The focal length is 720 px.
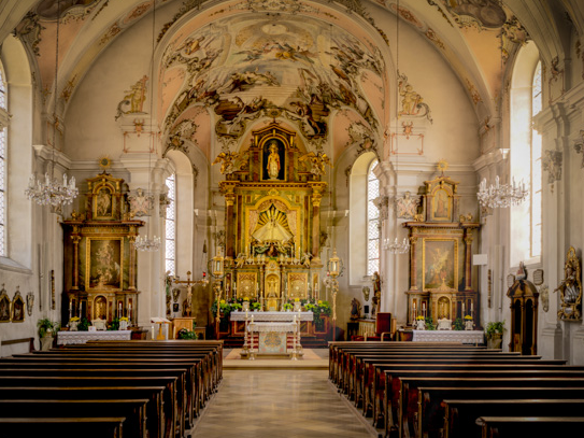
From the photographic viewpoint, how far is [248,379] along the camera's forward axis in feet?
48.7

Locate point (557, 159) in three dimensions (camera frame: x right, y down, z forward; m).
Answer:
(4.96, -1.11, 13.63)

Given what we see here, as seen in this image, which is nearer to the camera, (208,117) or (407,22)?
(407,22)

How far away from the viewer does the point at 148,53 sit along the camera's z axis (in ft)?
62.7

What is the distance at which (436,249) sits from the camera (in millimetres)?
19244

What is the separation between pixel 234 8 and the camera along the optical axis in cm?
1918

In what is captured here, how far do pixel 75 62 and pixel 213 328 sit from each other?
11.1m

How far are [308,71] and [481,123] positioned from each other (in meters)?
6.76

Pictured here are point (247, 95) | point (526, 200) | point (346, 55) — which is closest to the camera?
point (526, 200)

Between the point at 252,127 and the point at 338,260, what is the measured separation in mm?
6444

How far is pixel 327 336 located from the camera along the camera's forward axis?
24.9 metres

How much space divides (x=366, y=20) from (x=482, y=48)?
10.1 feet

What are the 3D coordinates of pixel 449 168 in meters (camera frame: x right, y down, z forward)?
(4.21, -1.36, 19.51)

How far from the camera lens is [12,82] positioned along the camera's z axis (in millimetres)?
16717

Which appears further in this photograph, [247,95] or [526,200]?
[247,95]

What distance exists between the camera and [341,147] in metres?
27.9

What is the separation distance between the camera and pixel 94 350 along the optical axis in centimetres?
1192

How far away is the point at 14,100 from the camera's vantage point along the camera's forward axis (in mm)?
16686

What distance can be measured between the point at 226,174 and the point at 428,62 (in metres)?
10.1

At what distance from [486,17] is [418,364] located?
9528 millimetres

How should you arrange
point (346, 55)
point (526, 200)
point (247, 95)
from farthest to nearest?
point (247, 95) → point (346, 55) → point (526, 200)

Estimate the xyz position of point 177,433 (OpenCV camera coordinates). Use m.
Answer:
(-1.32, 2.47, 8.33)
